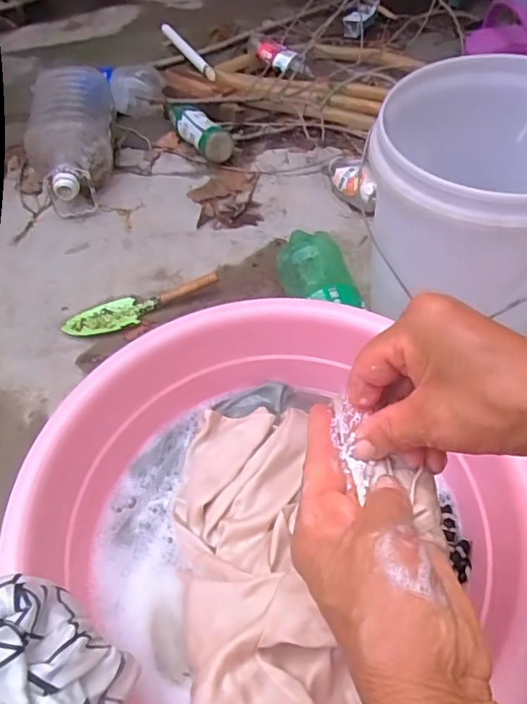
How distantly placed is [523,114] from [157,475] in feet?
2.15

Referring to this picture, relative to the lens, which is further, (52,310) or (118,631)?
(52,310)

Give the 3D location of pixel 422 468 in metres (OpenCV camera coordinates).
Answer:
(0.086, 0.063, 0.299)

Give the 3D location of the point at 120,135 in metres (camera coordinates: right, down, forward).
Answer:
(-0.310, -0.471, 1.201)

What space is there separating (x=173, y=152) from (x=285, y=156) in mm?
236

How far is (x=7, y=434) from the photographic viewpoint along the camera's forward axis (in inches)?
30.96

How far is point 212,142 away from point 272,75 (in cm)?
32.5

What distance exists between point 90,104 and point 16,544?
88.3cm

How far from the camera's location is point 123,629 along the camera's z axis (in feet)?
1.78

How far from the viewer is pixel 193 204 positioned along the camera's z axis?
1.07 meters

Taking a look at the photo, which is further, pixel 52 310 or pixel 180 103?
pixel 180 103

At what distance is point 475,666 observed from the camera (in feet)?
0.75

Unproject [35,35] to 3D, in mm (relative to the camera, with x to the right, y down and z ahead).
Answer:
(-643, -891, 1558)

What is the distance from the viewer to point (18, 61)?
1.43m

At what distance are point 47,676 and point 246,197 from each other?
33.92 inches

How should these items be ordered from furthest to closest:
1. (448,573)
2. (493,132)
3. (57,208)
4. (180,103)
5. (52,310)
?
(180,103) > (57,208) > (52,310) > (493,132) > (448,573)

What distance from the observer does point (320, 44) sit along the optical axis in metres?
1.33

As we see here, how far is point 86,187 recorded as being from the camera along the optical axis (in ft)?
3.49

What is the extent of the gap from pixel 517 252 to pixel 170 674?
0.56m

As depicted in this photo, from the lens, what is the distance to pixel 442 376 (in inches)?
10.25

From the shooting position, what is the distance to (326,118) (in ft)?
3.78

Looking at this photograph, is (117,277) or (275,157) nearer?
(117,277)

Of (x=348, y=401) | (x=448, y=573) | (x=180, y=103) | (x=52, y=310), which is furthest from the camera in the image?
(x=180, y=103)
